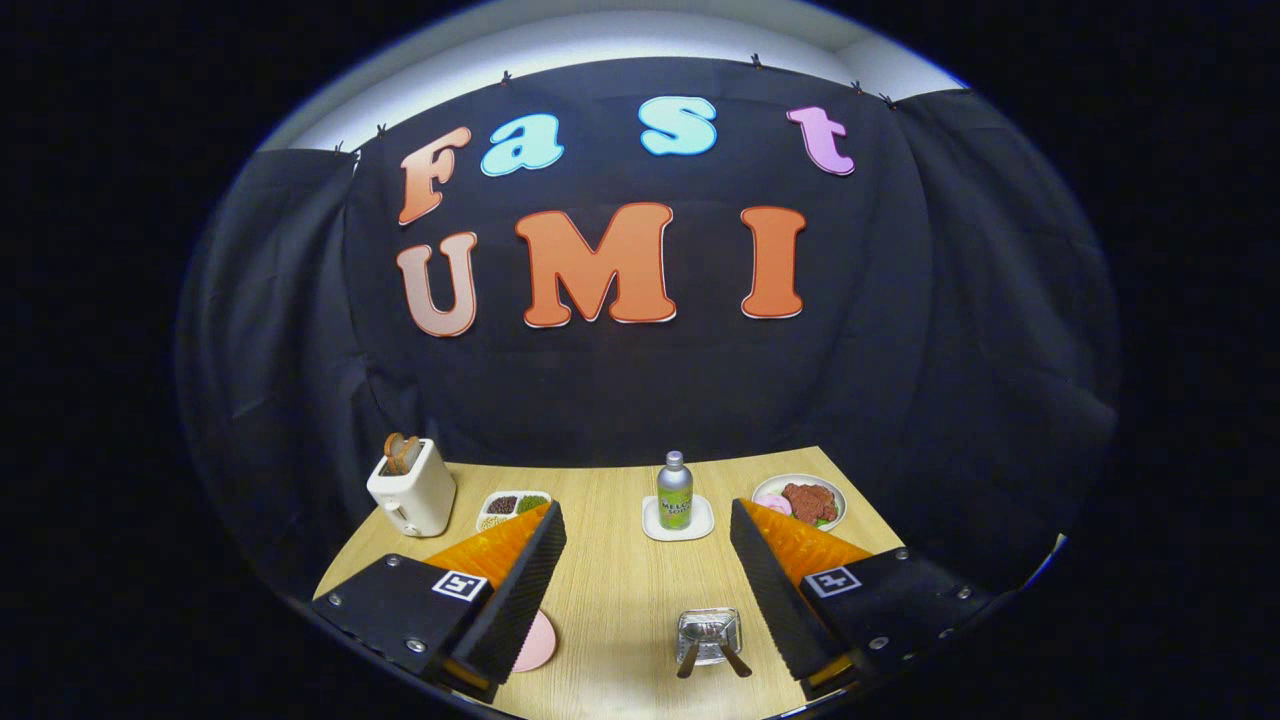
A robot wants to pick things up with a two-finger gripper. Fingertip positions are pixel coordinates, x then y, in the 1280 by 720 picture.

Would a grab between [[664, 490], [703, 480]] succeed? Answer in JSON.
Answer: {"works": false, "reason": "misses"}

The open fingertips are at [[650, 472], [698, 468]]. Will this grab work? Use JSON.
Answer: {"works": true}

